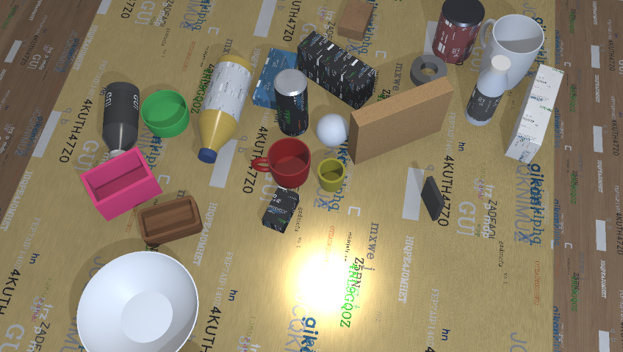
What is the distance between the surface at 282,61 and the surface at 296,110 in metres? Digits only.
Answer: 0.158
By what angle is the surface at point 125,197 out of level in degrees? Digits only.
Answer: 90
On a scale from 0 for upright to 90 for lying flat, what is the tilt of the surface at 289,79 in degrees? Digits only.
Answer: 90
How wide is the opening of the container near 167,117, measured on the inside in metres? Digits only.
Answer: 0.076
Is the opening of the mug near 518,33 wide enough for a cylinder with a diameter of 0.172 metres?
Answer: no
